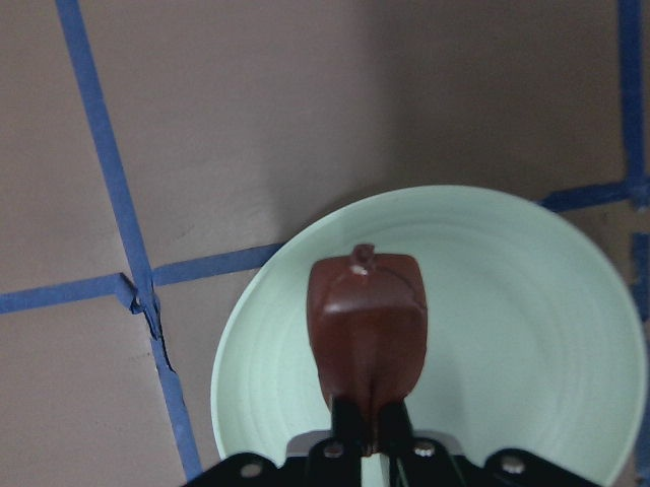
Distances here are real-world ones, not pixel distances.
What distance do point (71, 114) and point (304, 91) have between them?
11.9cm

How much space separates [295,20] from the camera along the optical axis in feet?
0.76

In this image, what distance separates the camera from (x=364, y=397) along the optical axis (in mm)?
149

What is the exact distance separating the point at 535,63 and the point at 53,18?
238mm

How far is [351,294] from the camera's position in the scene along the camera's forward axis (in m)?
0.14

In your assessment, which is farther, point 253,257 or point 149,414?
point 149,414

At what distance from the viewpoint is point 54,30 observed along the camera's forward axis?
232 mm

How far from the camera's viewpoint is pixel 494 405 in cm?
26.0

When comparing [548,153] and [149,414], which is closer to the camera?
[548,153]

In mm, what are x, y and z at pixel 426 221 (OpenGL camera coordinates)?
(45, 10, -234)

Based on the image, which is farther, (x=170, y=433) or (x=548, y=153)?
(x=170, y=433)

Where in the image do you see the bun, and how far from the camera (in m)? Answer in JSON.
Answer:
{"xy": [366, 329], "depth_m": 0.145}

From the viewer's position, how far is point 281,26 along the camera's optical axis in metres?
0.23

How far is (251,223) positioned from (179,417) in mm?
124

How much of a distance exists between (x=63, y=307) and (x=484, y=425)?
0.24 meters

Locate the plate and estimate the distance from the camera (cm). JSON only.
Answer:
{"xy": [518, 305], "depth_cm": 24.7}

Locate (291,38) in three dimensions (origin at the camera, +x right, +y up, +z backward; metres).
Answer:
(-0.020, 0.101, -0.233)

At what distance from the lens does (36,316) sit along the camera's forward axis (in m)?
0.26

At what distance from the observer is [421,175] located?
0.25 m
